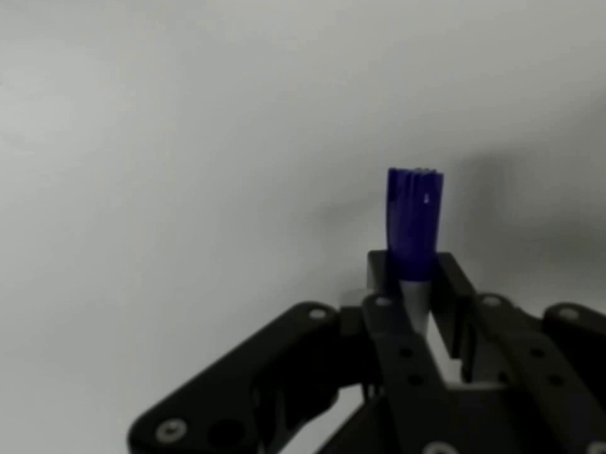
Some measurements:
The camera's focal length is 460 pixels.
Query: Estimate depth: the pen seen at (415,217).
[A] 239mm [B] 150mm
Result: B
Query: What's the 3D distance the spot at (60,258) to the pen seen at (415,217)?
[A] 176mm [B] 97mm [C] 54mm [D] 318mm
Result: A
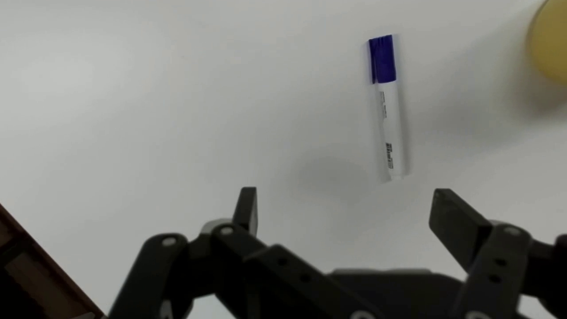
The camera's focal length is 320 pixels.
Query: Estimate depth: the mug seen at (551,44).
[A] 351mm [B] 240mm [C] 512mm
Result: B
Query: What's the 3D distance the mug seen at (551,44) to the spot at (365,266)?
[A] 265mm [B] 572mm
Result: A
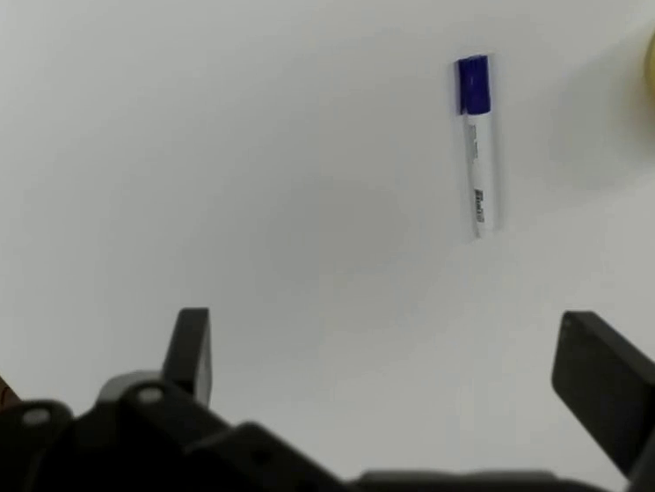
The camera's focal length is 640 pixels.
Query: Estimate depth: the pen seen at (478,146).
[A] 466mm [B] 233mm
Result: A
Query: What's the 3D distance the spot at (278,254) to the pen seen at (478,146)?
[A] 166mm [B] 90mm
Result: A
